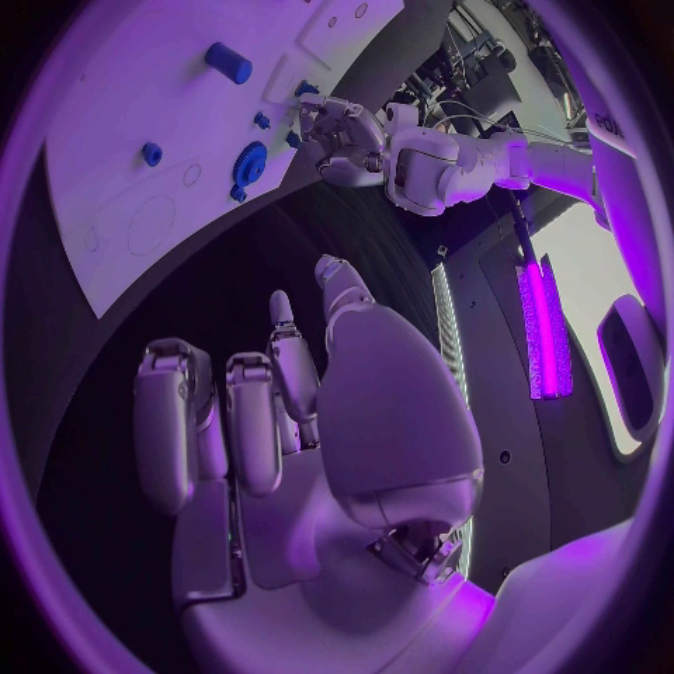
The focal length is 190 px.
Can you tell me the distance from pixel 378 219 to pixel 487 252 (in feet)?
4.746

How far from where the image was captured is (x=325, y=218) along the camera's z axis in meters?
1.091

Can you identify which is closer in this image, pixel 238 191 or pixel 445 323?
pixel 238 191

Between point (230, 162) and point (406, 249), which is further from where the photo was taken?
point (406, 249)

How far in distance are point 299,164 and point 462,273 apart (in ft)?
7.804

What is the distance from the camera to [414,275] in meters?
2.018

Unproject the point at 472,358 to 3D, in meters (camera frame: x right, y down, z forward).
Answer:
(1.234, 0.156, 1.390)

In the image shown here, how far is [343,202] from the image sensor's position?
4.639 feet

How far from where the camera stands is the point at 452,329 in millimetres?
1743

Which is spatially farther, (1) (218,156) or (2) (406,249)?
(2) (406,249)

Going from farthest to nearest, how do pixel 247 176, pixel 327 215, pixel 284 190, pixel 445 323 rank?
pixel 445 323, pixel 327 215, pixel 284 190, pixel 247 176

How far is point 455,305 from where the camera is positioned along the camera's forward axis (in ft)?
6.122

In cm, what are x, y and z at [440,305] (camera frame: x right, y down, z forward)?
(131.0, -30.4, 206.3)

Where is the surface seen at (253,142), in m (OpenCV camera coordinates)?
(-0.108, -0.215, 0.195)

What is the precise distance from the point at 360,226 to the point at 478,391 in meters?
1.435

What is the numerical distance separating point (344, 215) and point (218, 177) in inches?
51.29

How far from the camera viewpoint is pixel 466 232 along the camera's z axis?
2129 mm

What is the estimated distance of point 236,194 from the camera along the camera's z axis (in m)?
0.238

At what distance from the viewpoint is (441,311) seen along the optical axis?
2.005m

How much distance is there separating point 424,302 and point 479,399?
1.037m

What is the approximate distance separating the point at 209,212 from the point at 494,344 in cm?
189.6

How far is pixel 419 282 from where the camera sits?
2.031 metres

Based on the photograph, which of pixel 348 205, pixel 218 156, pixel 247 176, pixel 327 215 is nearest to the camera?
pixel 218 156
